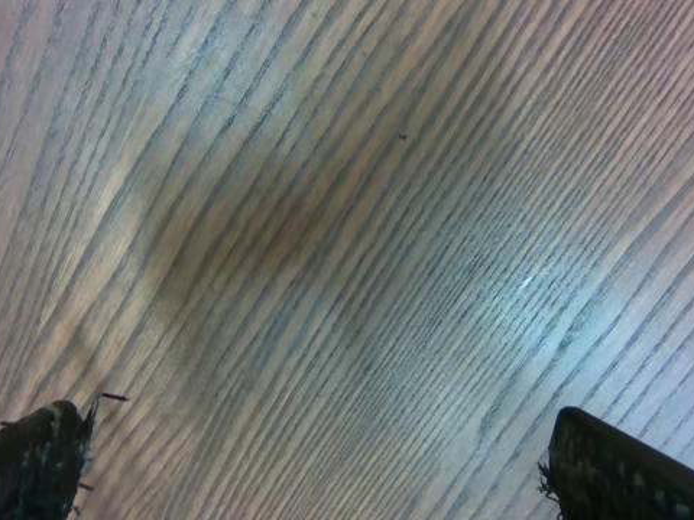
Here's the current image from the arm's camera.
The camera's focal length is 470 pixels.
Input: What's the distance from my viewpoint to point (86, 133)? [centimeters] Digits only.
Output: 14.8
Input: Point (195, 270) or point (71, 478): which one is farther away from the camera?
Output: point (195, 270)
Input: How far is it from point (383, 288) over to point (375, 428)? [centimeters] Digits only.
Output: 5.9
Input: How far back from the lens is point (177, 165)? [centimeters] Digits only.
Output: 15.3
Input: How much distance separates the camera from point (383, 288)? [centimeters] Digits only.
Output: 17.0
Input: How much is the distance from point (71, 478) to point (177, 165)? [centimeters] Digits only.
Output: 10.0
Input: Could you work out the distance between point (86, 133) and point (407, 457)? [centimeters] Digits only.
Output: 16.9
